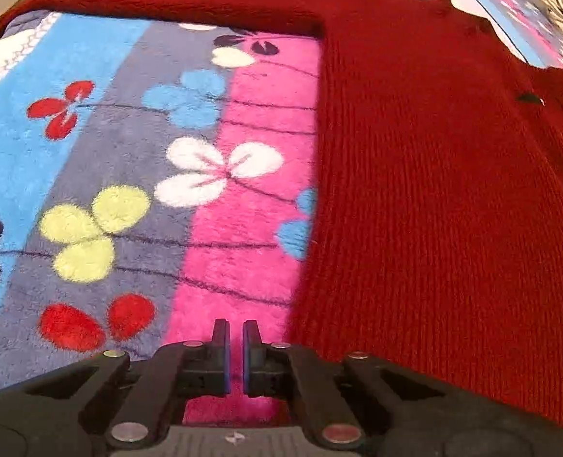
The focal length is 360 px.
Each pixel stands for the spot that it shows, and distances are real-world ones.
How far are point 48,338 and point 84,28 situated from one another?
0.309 metres

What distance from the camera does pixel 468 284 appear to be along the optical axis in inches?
8.71

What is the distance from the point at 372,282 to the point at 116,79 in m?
0.250

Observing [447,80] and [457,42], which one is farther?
[457,42]

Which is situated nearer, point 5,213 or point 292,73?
point 5,213

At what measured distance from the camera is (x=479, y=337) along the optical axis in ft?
0.673

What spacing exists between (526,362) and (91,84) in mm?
401

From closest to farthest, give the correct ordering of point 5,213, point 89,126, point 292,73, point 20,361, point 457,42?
point 20,361 < point 5,213 < point 89,126 < point 292,73 < point 457,42

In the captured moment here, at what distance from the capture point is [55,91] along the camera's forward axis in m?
0.238

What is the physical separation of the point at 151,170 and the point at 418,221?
0.182 m

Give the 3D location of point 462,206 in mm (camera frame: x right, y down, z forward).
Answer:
(141, -18, 254)

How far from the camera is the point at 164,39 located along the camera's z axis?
30.0cm

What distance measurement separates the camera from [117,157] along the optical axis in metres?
0.219

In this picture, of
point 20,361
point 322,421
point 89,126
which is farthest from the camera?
point 89,126

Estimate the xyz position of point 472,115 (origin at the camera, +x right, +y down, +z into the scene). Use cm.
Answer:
(19.3, -11.3, 31.2)

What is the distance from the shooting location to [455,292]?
0.216 metres

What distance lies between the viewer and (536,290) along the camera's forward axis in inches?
9.23

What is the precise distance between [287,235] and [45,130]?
19.2 cm

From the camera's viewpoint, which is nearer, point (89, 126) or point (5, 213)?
point (5, 213)

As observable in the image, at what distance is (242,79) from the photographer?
289mm

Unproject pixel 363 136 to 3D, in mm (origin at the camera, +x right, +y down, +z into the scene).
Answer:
(63, -70, 265)

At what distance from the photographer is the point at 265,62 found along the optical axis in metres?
0.308
